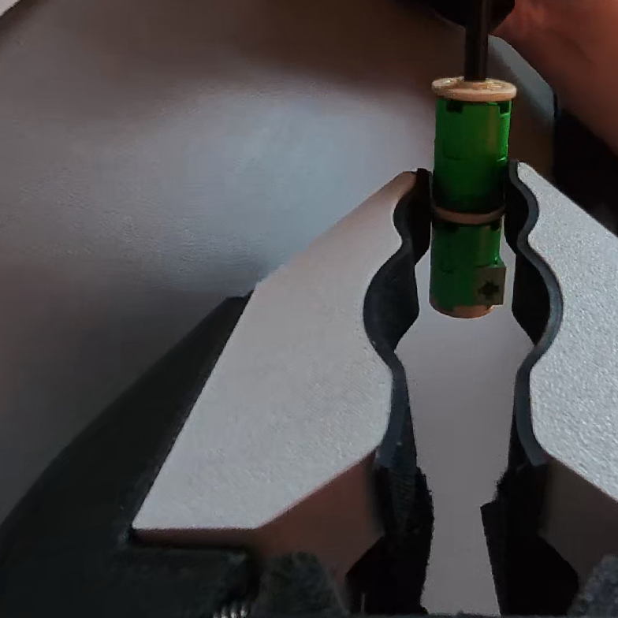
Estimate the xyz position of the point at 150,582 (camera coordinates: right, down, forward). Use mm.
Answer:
(-13, 25, 70)

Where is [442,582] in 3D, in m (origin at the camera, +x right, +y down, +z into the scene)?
(0.035, 0.064, 0.159)

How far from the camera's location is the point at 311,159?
16.4 cm

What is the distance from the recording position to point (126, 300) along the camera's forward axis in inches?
4.75

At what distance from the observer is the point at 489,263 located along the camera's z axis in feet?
0.428

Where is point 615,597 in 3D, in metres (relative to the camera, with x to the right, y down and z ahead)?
(0.028, 0.026, 0.056)

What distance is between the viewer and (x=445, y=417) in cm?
17.6

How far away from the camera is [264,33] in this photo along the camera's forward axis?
162mm

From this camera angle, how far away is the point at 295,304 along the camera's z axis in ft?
0.320

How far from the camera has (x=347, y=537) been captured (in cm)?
7.6

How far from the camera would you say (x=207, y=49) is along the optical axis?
14.8 centimetres

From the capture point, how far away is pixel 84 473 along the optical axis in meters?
0.081
